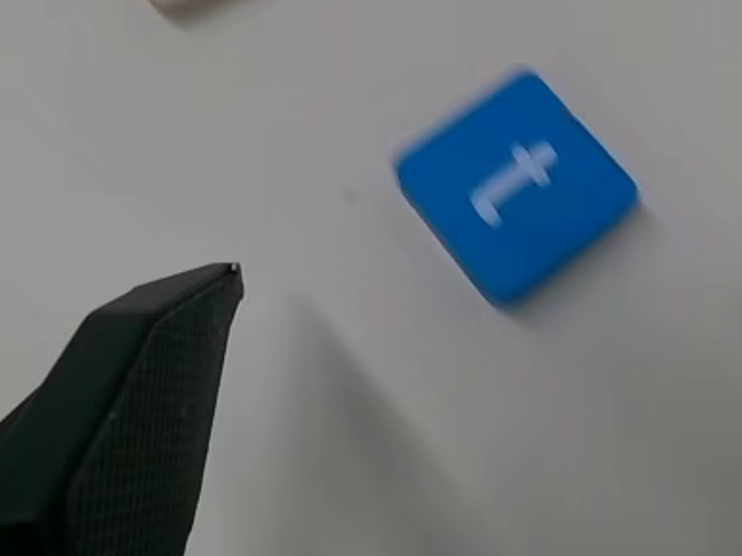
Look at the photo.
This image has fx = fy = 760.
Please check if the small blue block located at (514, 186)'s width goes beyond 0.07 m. nope
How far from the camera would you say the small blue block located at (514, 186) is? 0.129 m
